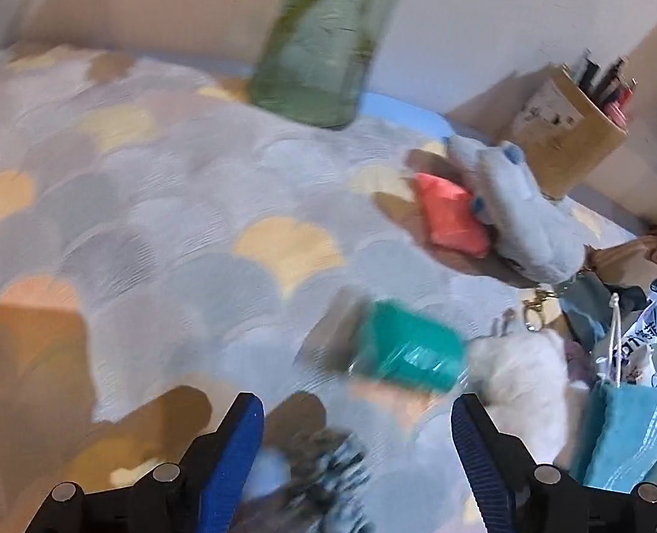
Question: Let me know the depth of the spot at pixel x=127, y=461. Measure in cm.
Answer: 12.6

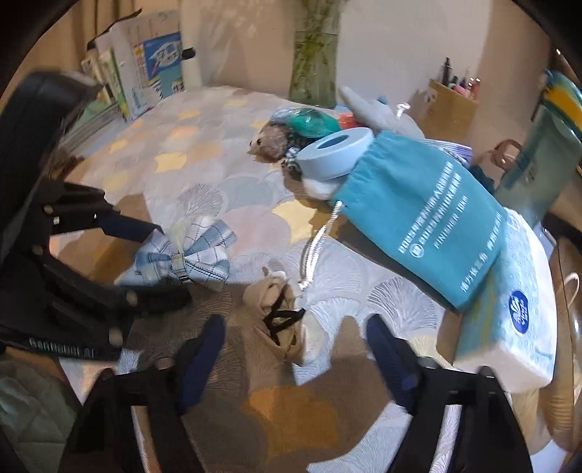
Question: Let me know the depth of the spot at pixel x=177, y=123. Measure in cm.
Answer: 30.6

